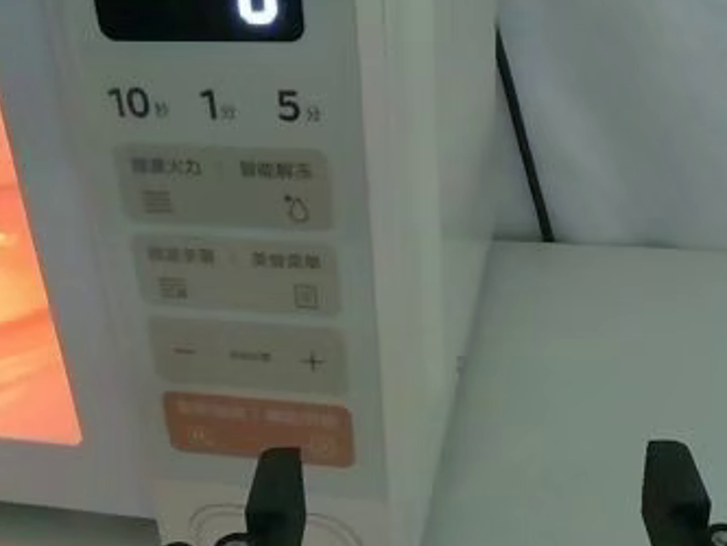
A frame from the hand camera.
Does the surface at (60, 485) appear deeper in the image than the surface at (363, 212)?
Yes.
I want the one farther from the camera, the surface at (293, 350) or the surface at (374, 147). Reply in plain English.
The surface at (293, 350) is the more distant one.
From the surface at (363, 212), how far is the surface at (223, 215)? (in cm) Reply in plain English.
Straight line: 3.8 cm.
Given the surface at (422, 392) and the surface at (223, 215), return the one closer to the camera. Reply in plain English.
The surface at (223, 215) is closer to the camera.
